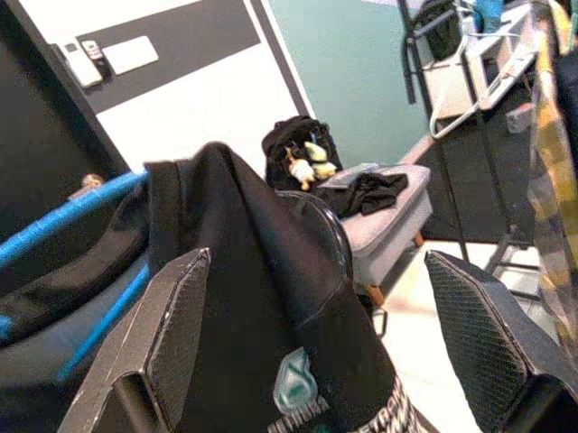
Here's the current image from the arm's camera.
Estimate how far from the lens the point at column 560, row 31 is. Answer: around 20.3 in
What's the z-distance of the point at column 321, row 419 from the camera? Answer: around 12.1 in
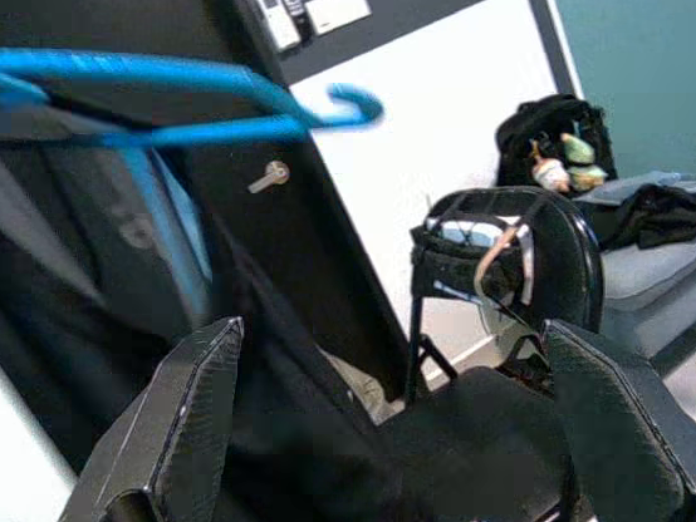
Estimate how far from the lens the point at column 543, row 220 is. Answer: around 24.1 in
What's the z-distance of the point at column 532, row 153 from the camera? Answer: around 48.3 in
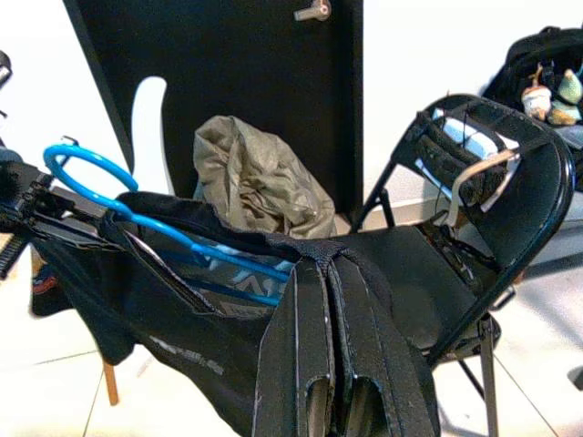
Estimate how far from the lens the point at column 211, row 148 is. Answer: around 43.9 in
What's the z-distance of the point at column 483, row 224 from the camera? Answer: around 23.1 in
